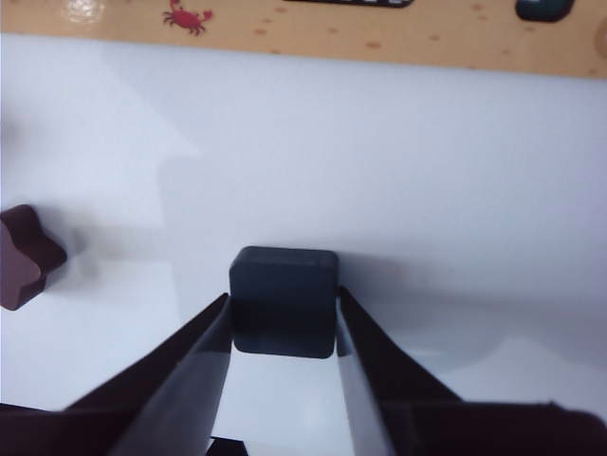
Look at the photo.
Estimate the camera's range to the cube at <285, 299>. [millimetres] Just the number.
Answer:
124
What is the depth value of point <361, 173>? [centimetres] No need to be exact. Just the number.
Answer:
12
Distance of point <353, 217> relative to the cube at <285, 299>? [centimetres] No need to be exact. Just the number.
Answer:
3
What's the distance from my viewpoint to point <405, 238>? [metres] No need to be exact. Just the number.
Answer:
0.13
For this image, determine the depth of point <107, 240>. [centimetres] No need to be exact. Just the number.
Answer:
14
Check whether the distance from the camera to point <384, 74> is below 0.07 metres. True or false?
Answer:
false
